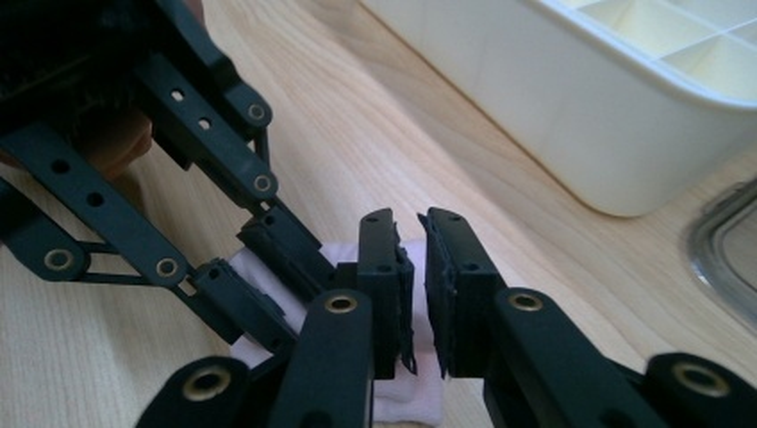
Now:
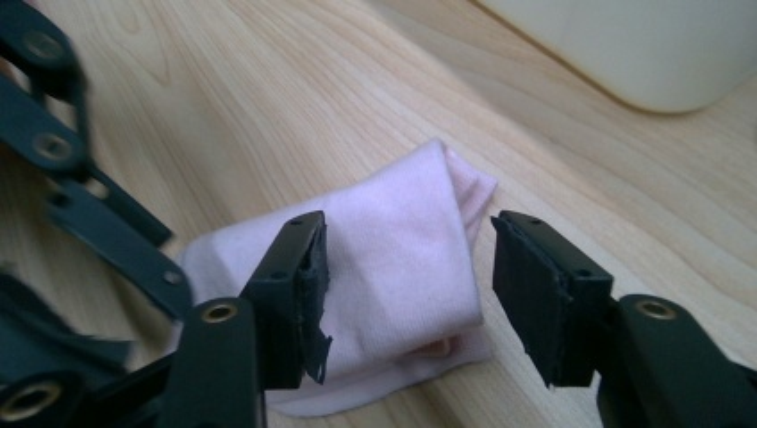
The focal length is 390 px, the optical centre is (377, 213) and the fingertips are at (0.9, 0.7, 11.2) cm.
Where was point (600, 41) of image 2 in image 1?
[569, 155]
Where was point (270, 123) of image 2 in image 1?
[303, 183]
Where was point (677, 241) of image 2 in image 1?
[616, 317]
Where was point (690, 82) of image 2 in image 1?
[631, 196]
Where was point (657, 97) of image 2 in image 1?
[609, 202]
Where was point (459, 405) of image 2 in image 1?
out of view
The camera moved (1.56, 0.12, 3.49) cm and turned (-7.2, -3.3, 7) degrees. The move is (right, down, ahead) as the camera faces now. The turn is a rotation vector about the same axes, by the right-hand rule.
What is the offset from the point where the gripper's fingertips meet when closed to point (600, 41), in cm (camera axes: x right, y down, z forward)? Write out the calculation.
Same point in image 1: (569, 155)
Lens distortion: small
Corrected for the turn = (569, 155) rotated by (7.2, 3.3, -7) degrees = (592, 75)
Disparity in y = 75 − 41 = 34 px
Pixels from centre = 75 − 213 = -138 px
Depth = (focal length × move down − pixels from centre × move ahead) ÷ disparity = (390 × 0.12 − (-138) × 3.49) ÷ 34 = (46.8 − (-481.62)) ÷ 34 = 528.42 ÷ 34 = 15.5 cm
Right of the camera = (x − centre x) × depth ÷ focal length = (600 − 377) × 15.5 ÷ 390 = 8.9 cm
Down from the camera = (y − centre y) × depth ÷ focal length = (41 − 213) × 15.5 ÷ 390 = -6.8 cm
Offset = (right, down, depth) − fingertips = (8.9, -6.8, 15.5) − (0.9, 0.7, 11.2) = (8.0, -7.5, 4.3) cm
Between the fingers? no
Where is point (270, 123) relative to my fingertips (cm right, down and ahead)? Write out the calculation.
Same point in image 1: (303, 183)
Lens distortion: small
Corrected for the turn = (303, 183) rotated by (7.2, 3.3, -7) degrees = (319, 142)
Disparity in x = 319 − 270 = 49 px
Pixels from centre = 319 − 377 = -58 px
Depth = (focal length × move right − pixels from centre × move ahead) ÷ disparity = (390 × 1.56 − (-58) × 3.49) ÷ 49 = (608.4 − (-202.42)) ÷ 49 = 810.82 ÷ 49 = 16.5 cm
Right of the camera = (x − centre x) × depth ÷ focal length = (270 − 377) × 16.5 ÷ 390 = -4.5 cm
Down from the camera = (y − centre y) × depth ÷ focal length = (123 − 213) × 16.5 ÷ 390 = -3.8 cm
Offset = (right, down, depth) − fingertips = (-4.5, -3.8, 16.5) − (0.9, 0.7, 11.2) = (-5.4, -4.5, 5.3) cm
Between the fingers? no
